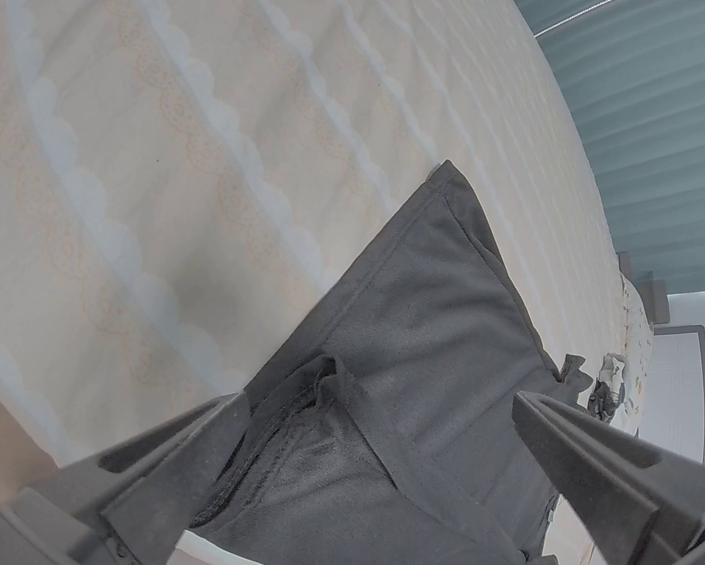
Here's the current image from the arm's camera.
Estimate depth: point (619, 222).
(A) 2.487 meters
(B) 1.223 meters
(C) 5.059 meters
B
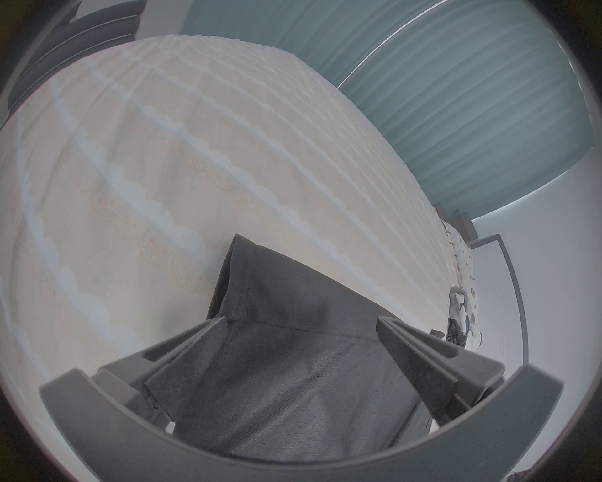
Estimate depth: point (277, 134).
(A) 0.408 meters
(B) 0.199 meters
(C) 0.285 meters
B
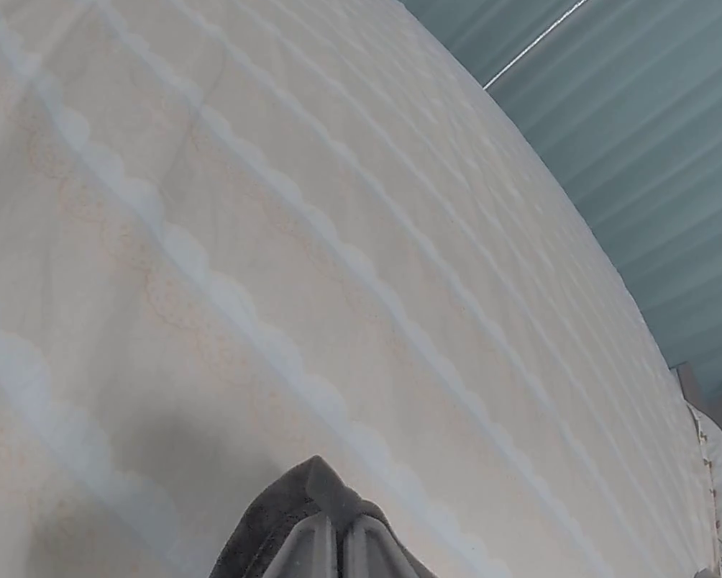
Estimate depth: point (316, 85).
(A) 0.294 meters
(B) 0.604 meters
A
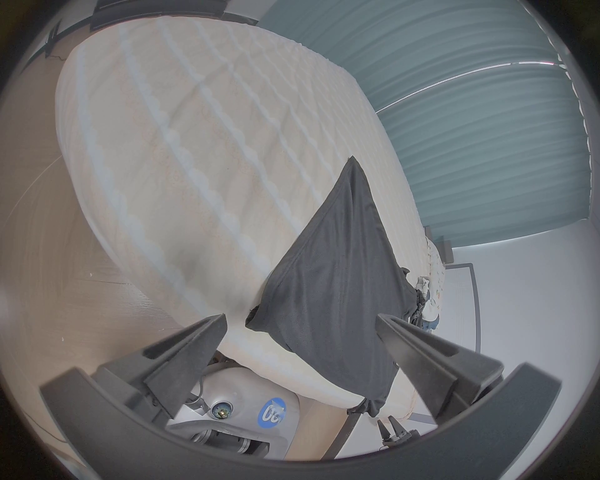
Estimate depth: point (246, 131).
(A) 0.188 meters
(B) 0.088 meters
A
